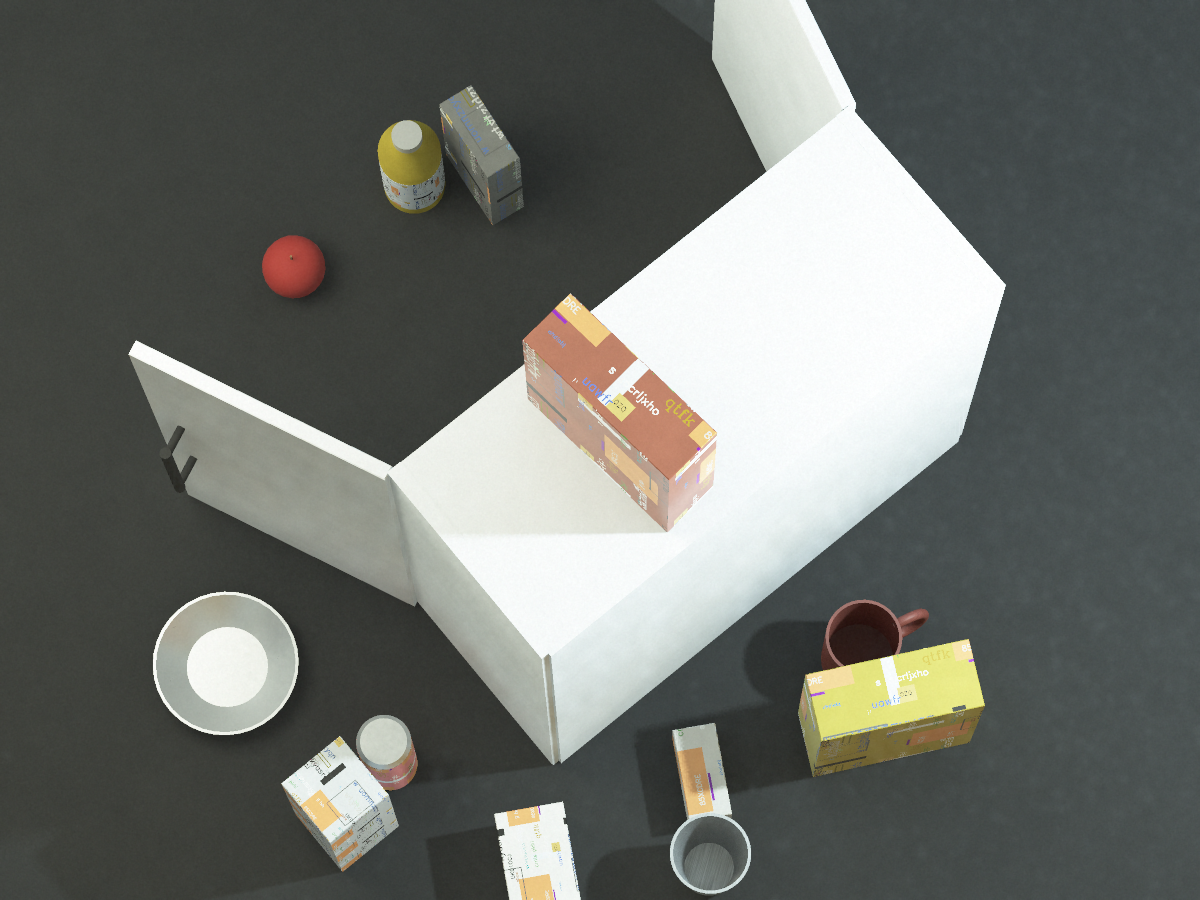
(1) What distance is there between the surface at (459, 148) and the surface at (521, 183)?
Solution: Around 7 cm.
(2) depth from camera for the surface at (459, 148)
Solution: Around 459 cm.
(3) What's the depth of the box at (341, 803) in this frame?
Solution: Around 436 cm.
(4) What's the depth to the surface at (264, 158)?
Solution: Around 471 cm.
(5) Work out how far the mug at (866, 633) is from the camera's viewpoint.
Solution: Around 459 cm.
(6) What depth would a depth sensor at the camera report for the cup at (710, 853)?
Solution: Around 454 cm.
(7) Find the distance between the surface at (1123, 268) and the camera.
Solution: Around 468 cm.
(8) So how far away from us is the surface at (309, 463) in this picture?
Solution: Around 415 cm.
